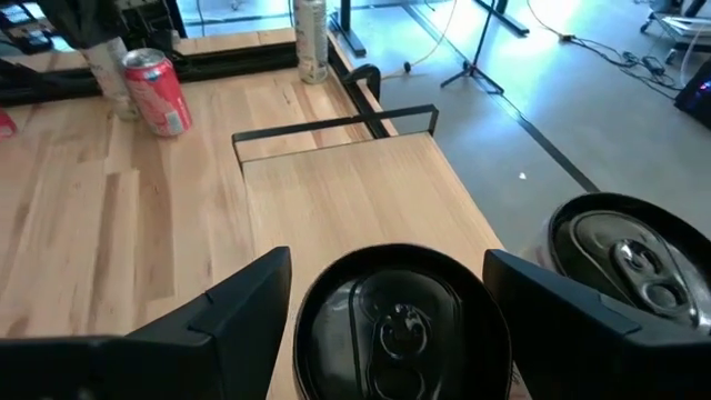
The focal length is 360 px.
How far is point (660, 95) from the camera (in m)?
2.350
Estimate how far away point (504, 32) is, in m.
2.873
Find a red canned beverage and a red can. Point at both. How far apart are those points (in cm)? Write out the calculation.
Red canned beverage: pixel (8, 128), depth ~ 55.5 cm
Red can: pixel (151, 78), depth ~ 50.4 cm
Gap across the image ~ 26.0 cm
Depth gap = 55.5 - 50.4 = 5.1 cm
Distance = sqrt(gap across the image**2 + depth gap**2) = sqrt(26.0**2 + 5.1**2) = 26.5 cm
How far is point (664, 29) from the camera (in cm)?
279.7
